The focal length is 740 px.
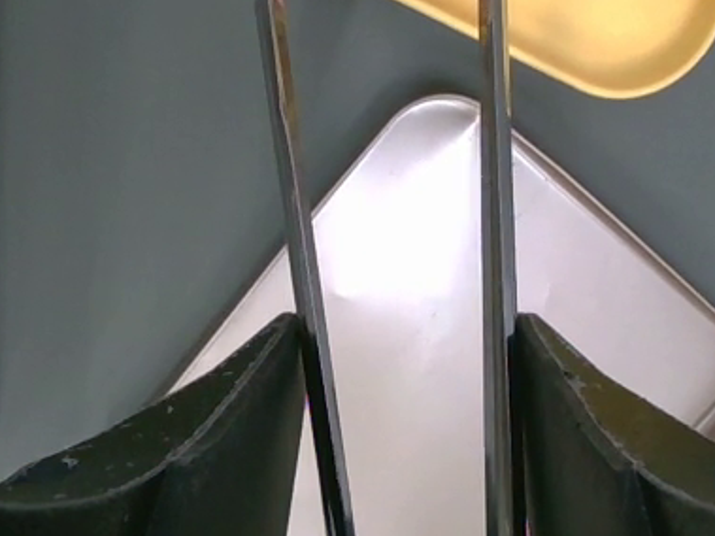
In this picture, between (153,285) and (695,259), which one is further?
(695,259)

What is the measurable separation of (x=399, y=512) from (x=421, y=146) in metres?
0.14

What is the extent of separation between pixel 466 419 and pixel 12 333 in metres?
0.16

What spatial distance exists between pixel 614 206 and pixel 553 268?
0.03 metres

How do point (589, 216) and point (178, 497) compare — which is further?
point (589, 216)

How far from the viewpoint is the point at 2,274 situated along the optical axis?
240 mm

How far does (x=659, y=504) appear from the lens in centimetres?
5.9

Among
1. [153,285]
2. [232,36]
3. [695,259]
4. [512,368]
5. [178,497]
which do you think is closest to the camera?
[178,497]

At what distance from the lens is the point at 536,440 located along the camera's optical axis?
0.376 feet

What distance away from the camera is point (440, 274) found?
0.26 m

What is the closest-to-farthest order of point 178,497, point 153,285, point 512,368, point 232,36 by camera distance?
point 178,497
point 512,368
point 232,36
point 153,285

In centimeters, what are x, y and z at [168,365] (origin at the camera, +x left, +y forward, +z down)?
(6.3, 25.7, 3.2)

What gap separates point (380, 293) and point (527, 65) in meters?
0.09

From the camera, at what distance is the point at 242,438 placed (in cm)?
9.3

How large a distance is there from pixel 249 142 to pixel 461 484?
0.15 meters

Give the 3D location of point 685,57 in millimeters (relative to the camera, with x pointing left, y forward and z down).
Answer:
(-107, 229, -69)

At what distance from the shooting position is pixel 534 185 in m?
0.25

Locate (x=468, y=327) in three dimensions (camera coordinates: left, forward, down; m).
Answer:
(-0.040, 0.265, 0.021)

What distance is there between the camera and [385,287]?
25.5 cm

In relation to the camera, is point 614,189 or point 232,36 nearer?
point 232,36

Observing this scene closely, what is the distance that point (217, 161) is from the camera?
0.23 metres

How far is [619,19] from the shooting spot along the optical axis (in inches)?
9.06

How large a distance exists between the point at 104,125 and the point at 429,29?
0.10 meters
